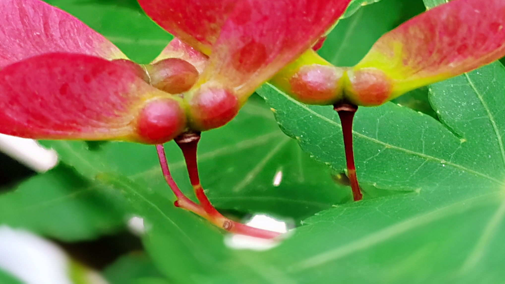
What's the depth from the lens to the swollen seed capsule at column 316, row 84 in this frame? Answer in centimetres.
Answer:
Around 8.0 cm
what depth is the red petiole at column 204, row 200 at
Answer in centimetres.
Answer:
Around 8.1 cm
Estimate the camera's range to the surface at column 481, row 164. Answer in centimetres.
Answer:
Around 8.6 cm
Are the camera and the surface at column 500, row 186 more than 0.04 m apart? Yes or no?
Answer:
Yes
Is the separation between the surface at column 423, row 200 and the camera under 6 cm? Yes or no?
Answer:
No
